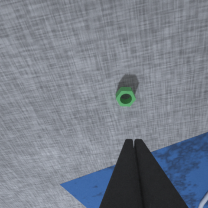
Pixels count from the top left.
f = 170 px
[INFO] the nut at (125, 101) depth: 158 millimetres.
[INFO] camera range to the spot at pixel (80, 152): 202 millimetres.
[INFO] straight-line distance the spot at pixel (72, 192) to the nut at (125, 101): 170 millimetres.
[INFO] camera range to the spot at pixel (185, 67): 143 millimetres.
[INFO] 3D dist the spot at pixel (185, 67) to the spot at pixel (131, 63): 47 millimetres.
